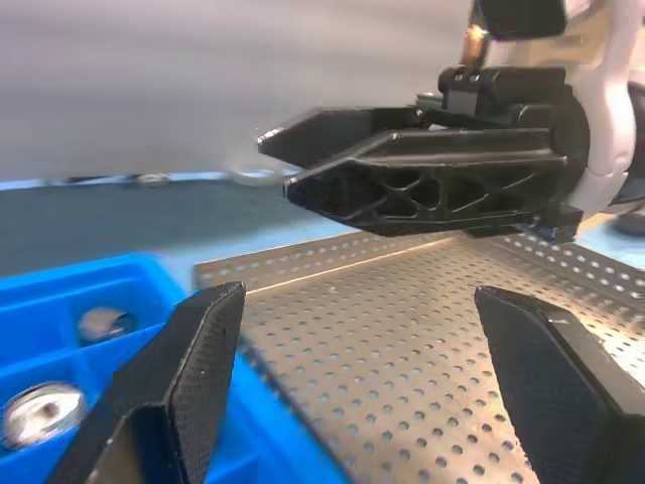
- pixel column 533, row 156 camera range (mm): 114
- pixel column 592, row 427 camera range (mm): 62
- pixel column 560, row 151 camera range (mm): 128
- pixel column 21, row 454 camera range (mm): 172
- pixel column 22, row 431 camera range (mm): 189
